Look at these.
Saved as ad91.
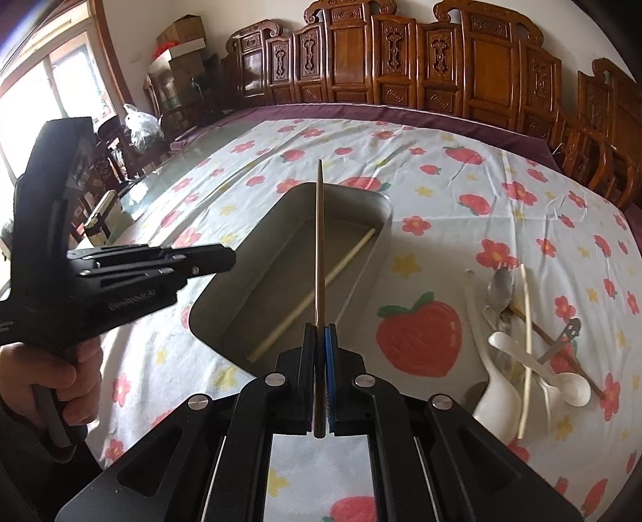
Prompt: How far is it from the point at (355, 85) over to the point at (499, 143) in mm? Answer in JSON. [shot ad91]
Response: {"result_mm": 776}

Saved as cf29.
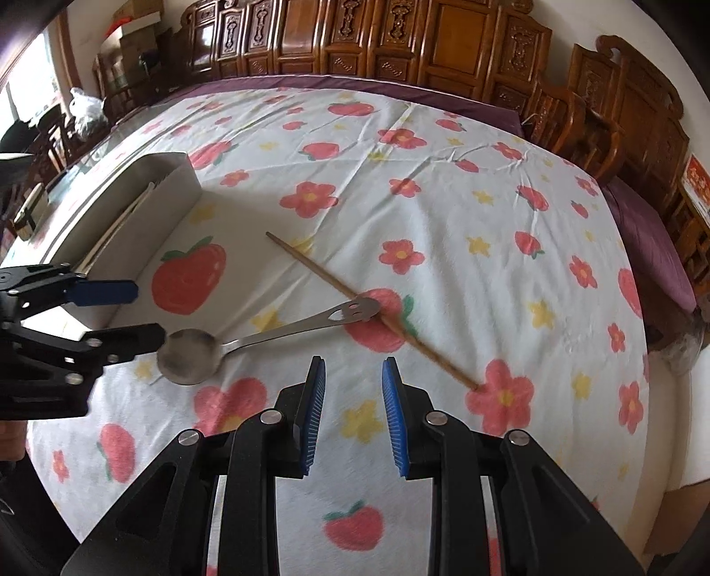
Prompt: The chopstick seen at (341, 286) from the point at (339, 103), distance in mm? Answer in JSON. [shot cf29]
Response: {"result_mm": 401}

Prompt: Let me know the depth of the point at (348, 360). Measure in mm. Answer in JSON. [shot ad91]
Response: {"result_mm": 96}

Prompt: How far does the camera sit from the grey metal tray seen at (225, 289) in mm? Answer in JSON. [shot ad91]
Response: {"result_mm": 225}

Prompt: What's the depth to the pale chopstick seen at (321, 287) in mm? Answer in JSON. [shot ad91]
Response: {"result_mm": 135}

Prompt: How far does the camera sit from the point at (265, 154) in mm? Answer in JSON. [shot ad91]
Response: {"result_mm": 491}

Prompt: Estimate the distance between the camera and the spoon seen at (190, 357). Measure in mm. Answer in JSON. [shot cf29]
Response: {"result_mm": 160}

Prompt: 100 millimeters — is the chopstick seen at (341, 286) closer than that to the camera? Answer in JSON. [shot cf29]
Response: {"result": false}

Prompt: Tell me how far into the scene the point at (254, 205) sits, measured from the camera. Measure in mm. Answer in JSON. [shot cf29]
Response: {"result_mm": 254}

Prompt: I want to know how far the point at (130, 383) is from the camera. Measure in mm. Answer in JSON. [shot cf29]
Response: {"result_mm": 158}

